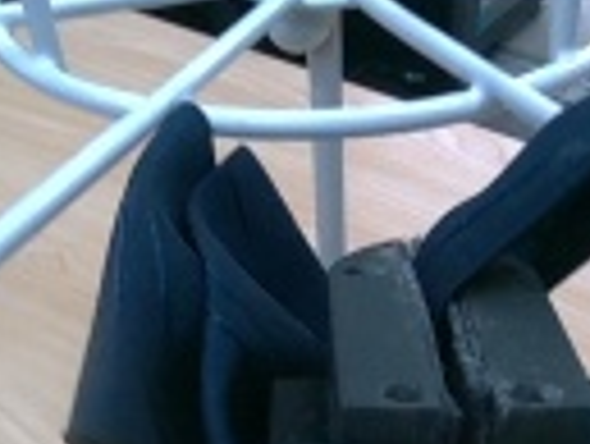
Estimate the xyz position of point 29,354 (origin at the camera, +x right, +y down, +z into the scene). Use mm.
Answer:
(-100, 51, 380)

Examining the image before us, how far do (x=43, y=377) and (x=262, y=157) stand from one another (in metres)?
0.16

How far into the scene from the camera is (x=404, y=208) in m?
0.44

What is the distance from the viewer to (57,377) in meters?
0.37

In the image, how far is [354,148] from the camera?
1.577ft

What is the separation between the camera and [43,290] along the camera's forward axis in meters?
0.41

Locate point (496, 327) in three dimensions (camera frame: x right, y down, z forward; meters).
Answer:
(0.019, 0.010, 0.091)

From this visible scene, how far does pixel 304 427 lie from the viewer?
89 millimetres

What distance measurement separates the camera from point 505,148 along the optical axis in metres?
0.47

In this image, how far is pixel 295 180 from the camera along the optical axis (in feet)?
1.51

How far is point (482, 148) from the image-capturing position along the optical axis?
0.47 metres

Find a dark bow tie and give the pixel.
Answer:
(180, 299)
